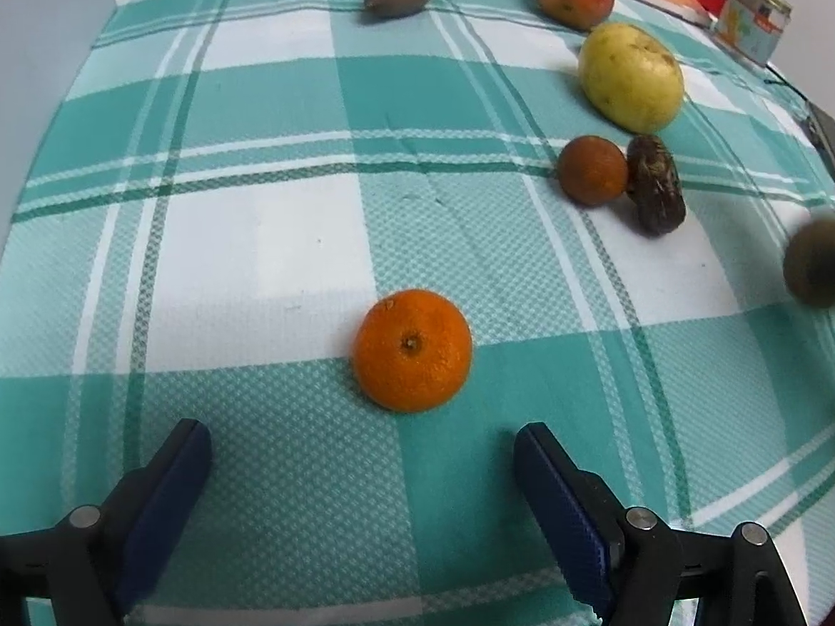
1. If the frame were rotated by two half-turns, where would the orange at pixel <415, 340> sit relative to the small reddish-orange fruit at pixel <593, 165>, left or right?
Left.
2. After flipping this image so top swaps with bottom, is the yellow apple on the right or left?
Right.
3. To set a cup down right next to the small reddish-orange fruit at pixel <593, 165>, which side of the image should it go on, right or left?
Right.
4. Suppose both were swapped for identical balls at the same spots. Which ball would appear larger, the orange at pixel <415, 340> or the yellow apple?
The orange.
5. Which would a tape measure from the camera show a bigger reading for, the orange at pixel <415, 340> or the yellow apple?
The yellow apple.
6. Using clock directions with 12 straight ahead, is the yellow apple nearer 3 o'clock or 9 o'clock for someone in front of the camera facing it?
9 o'clock.
